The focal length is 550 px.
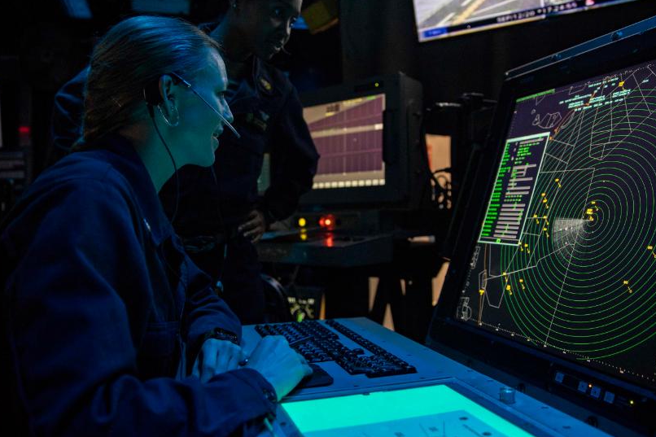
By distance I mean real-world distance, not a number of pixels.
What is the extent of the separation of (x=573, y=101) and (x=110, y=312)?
741 millimetres

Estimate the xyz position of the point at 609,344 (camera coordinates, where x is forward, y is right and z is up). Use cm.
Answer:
(68, 34, -15)

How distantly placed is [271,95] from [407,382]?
4.47 feet

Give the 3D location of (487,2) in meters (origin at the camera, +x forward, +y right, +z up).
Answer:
(1.91, 0.55, 0.76)

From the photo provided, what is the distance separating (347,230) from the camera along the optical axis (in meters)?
2.26

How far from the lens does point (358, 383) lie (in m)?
0.73

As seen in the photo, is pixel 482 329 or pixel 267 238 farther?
pixel 267 238

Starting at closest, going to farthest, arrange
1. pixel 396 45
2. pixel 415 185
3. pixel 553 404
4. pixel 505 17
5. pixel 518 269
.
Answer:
1. pixel 553 404
2. pixel 518 269
3. pixel 505 17
4. pixel 415 185
5. pixel 396 45

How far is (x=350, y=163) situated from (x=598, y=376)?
1767 millimetres

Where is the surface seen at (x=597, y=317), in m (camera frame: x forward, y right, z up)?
(0.71, 0.34, -0.12)

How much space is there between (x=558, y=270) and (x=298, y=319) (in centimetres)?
152

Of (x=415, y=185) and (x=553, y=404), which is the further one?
(x=415, y=185)

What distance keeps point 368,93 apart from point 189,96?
1.46m

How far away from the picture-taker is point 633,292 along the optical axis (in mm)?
681

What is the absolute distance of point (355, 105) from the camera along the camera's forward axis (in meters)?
2.36

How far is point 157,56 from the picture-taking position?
88cm

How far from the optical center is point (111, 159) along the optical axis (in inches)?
31.1

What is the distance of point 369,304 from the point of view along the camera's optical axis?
225 cm

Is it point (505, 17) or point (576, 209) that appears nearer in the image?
point (576, 209)

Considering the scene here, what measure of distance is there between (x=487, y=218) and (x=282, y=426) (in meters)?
0.54

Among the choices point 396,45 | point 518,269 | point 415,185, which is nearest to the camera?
point 518,269

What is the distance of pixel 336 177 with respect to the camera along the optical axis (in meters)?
2.43

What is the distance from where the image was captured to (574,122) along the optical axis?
0.86 m
